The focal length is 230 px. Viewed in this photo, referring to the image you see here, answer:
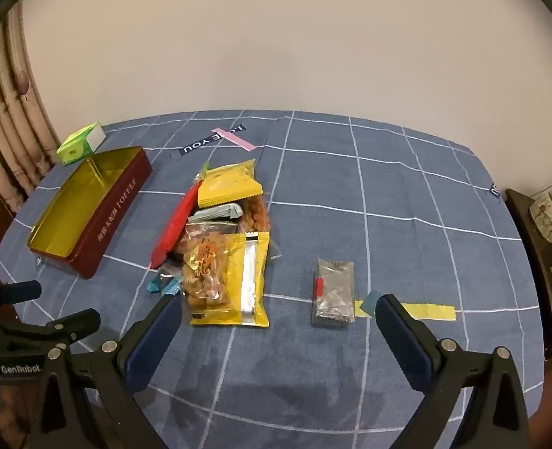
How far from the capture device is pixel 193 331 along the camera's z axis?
19.7cm

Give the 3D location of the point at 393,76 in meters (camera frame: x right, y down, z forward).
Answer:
(0.242, -0.309, 0.364)

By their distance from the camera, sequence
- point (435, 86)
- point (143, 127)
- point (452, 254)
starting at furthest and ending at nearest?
point (143, 127) → point (435, 86) → point (452, 254)

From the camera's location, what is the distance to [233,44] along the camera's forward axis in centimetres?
38.3

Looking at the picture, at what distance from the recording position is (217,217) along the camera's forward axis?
0.251 meters

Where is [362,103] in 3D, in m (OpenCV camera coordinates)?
(0.187, -0.264, 0.431)

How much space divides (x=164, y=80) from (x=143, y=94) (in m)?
0.088

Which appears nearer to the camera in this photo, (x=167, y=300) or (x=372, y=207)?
(x=167, y=300)

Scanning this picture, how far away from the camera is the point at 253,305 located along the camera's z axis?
19.7cm

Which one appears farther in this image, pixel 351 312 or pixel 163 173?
pixel 163 173

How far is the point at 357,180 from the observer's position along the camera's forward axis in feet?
1.066

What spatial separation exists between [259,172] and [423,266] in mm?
260

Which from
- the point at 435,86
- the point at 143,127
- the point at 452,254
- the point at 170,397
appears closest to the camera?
the point at 170,397

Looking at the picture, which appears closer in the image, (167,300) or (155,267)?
(167,300)

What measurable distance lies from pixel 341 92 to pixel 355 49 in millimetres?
107

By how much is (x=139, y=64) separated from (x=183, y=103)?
7.28 inches

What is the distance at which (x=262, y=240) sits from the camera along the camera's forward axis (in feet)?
0.780

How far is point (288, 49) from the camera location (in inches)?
14.86

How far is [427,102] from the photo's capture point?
0.377m

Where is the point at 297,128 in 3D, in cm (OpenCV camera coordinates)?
(4.2, -18.8, 42.6)

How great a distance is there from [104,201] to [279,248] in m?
0.250

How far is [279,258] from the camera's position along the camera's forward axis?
0.817ft

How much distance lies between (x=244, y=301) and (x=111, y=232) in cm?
23.2
